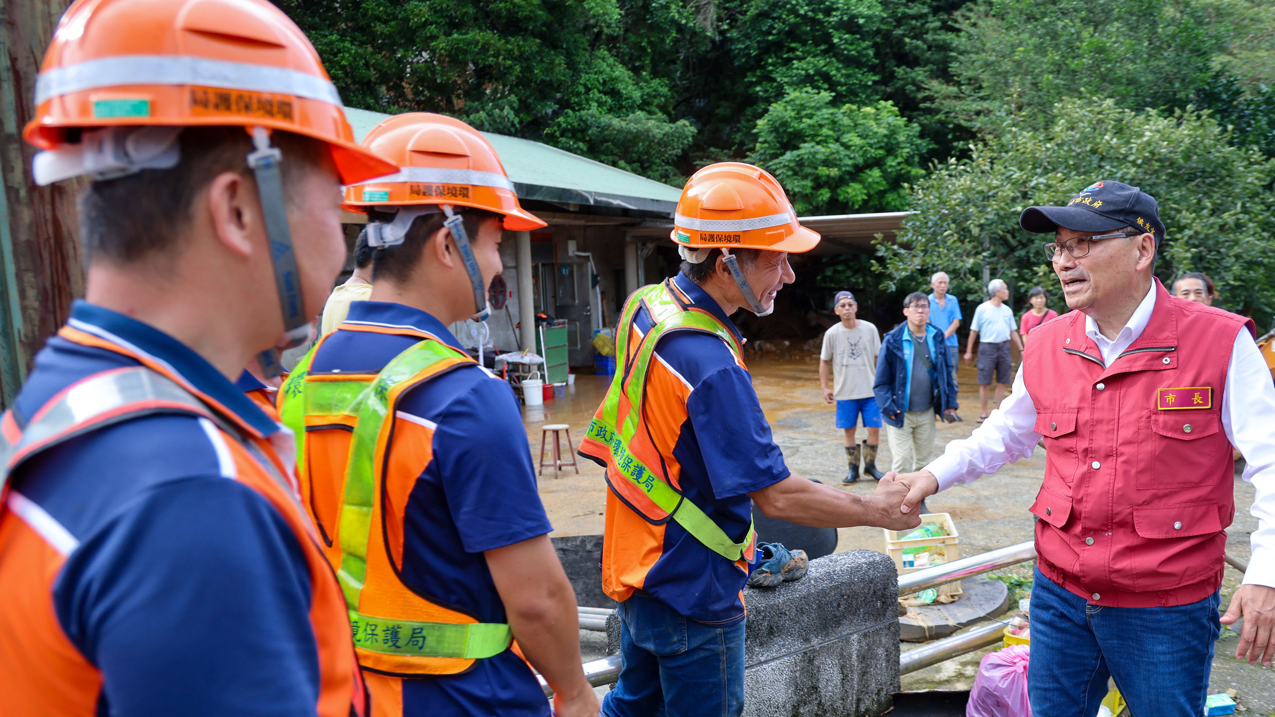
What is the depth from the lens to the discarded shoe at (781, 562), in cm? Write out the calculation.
Edge pixels: (750, 573), (806, 573)
Real size parallel to the image plane ≈ 22.4 cm
Size in pixels = 806 - 750 = 56 px
Focal length ≈ 980 px
Distance = focal length × real size / size in pixels = 980 × 22.4 / 56 = 392.0 cm
